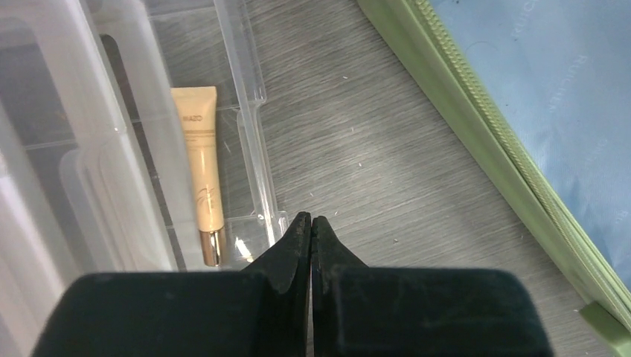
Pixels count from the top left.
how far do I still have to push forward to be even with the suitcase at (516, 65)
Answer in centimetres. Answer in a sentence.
The axial distance from the jaws to the suitcase at (516, 65) is 11.2 cm.
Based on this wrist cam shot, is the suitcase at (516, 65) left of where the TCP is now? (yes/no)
no
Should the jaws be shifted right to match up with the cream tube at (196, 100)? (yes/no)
no
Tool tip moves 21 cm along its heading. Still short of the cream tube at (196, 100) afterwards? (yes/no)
no
